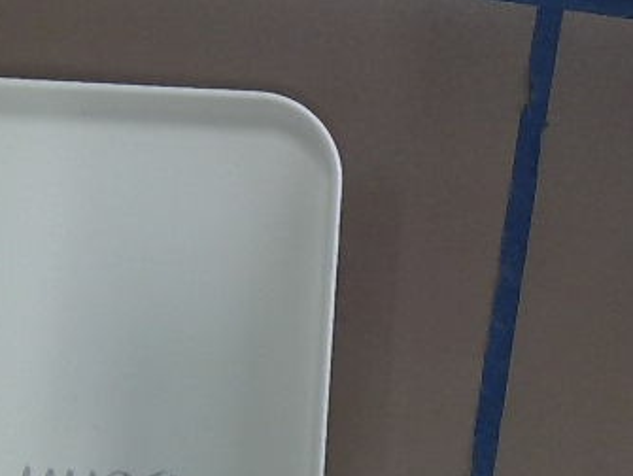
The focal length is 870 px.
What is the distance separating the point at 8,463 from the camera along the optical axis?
355 millimetres

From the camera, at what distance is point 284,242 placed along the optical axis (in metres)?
0.348

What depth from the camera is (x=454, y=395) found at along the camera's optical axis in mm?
336

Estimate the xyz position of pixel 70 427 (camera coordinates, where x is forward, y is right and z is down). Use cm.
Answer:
(35.3, -9.6, 7.5)

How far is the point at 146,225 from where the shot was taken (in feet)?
1.166

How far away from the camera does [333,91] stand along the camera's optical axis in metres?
0.352

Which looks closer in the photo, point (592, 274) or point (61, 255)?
point (592, 274)

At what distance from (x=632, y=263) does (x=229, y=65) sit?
177 millimetres

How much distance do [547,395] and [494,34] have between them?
0.144m

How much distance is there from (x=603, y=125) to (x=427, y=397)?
5.03 inches

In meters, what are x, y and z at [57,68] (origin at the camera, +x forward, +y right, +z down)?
(0.366, -0.102, -0.067)

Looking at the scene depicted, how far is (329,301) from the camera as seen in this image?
1.118ft

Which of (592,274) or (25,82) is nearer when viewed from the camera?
(592,274)

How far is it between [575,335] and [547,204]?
5.3 cm

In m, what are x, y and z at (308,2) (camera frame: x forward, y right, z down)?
(0.356, -0.002, -0.093)

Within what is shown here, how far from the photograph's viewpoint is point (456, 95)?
34.6cm

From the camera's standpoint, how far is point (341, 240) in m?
0.346

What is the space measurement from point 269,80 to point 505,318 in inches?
5.23

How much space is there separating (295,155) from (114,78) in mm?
79

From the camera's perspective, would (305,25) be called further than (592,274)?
Yes

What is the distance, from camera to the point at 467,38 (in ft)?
1.141
